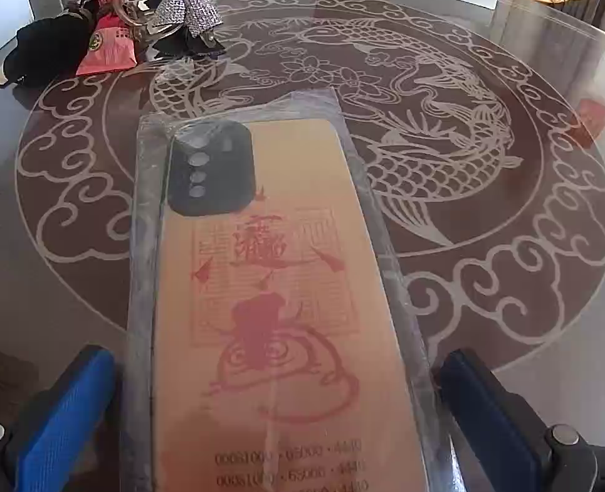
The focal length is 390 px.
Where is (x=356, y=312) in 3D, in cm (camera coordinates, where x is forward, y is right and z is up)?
(11.6, 1.6, -2.0)

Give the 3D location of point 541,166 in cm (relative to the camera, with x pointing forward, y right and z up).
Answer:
(18.0, 13.2, 4.2)

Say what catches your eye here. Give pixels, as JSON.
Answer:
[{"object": "clear plastic bag", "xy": [276, 342]}]

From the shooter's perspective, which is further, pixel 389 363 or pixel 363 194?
pixel 363 194

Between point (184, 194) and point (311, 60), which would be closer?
point (184, 194)

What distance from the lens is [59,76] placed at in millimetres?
211

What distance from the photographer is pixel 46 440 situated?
6.4 centimetres

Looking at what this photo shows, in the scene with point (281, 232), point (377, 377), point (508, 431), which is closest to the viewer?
point (508, 431)

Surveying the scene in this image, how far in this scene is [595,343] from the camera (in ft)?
0.40

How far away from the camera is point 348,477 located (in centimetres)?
8.9

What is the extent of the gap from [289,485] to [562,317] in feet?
0.40

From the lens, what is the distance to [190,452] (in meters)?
0.09

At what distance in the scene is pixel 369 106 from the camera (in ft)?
0.64

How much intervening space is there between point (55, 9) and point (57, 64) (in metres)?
0.20

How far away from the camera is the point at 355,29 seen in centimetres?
25.4

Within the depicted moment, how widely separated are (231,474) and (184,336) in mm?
43

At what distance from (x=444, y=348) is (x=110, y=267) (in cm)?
12.3

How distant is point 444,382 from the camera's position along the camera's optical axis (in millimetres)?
109
